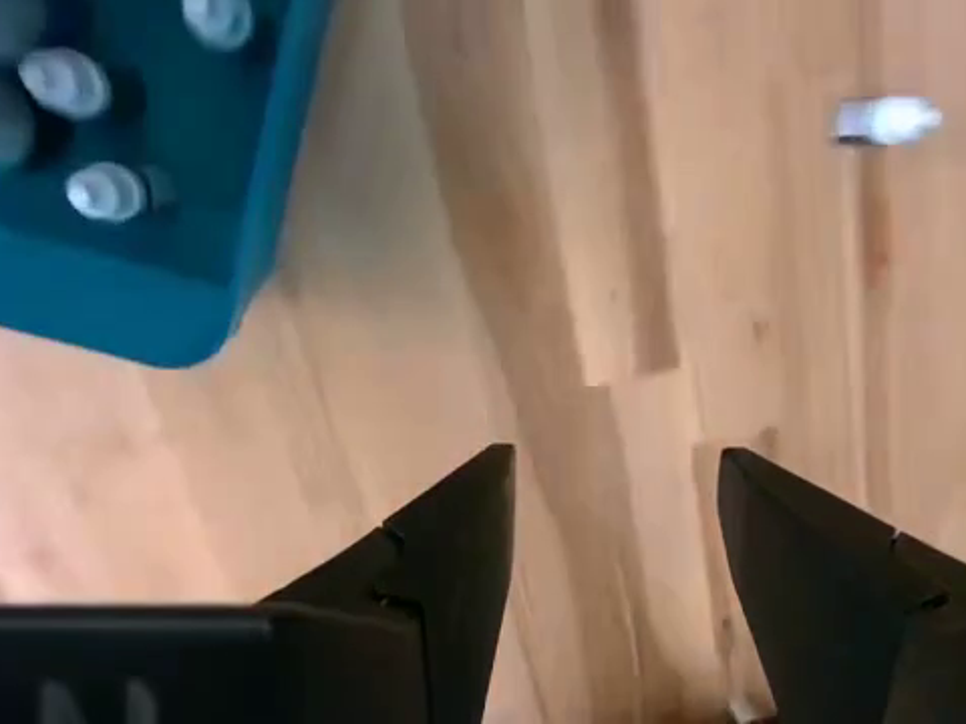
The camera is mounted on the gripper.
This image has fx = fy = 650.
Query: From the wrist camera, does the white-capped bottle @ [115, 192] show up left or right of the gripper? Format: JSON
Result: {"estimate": "left"}
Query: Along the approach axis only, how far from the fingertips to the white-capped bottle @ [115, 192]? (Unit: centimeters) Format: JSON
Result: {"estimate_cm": 11.5}
